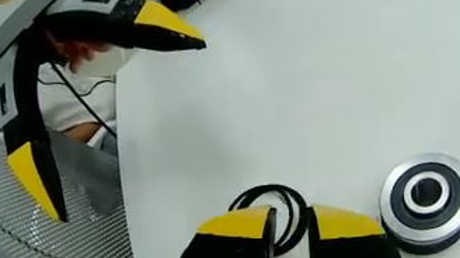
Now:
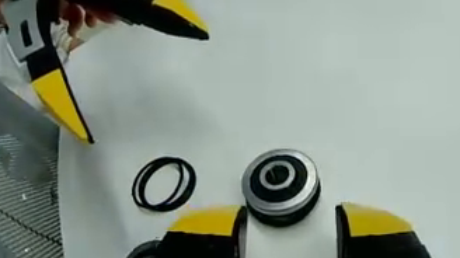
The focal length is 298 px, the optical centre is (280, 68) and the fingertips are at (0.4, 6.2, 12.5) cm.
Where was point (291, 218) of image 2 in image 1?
[445, 244]
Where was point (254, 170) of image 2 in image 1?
[395, 186]
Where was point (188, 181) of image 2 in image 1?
[298, 212]
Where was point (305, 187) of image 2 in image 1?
out of view
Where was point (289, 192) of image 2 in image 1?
[443, 216]
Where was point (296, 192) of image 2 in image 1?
[451, 216]
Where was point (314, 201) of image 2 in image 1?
out of view
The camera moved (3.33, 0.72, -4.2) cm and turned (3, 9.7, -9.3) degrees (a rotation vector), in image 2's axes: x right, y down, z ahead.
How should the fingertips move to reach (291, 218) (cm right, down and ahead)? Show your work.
In image 1: (445, 244)
Lens distortion: too large to triangulate
Depth by eye: about 14.0 cm
Right of the camera: about 0.6 cm
Down from the camera: about 7.7 cm
From the fingertips = (right, down, depth) - fingertips = (0.6, 7.7, 14.0) - (0.4, 6.2, 12.5) = (0.2, 1.5, 1.5) cm
If I closed now, would that point be between the fingertips? maybe
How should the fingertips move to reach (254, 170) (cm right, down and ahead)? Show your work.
In image 1: (395, 186)
Lens distortion: too large to triangulate
Depth by eye: about 15.9 cm
Right of the camera: about -1.5 cm
Down from the camera: about 5.7 cm
From the fingertips = (right, down, depth) - fingertips = (-1.5, 5.7, 15.9) - (0.4, 6.2, 12.5) = (-1.9, -0.5, 3.4) cm
If I closed now, would that point be between the fingertips? no
